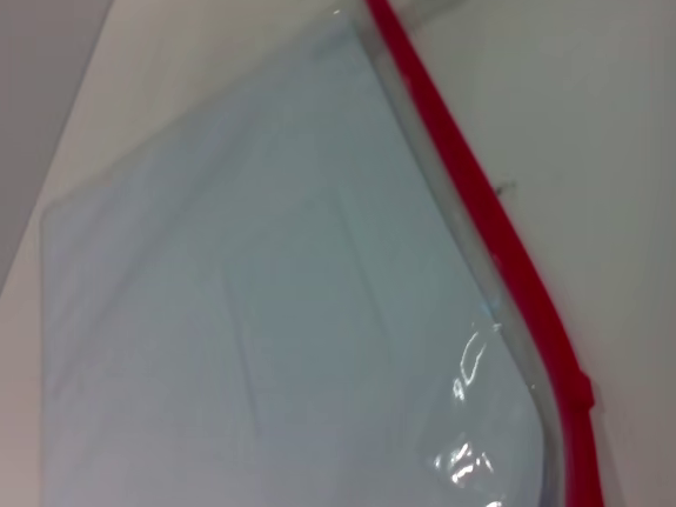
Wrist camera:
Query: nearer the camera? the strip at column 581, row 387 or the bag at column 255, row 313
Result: The strip
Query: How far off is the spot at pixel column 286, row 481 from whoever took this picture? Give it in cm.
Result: 26.9 cm
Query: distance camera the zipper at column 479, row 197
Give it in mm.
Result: 274 mm
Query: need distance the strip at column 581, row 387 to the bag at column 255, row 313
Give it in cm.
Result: 14.3 cm
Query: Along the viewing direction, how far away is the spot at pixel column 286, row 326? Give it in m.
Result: 0.300 m
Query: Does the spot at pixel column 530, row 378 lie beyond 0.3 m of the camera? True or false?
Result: False
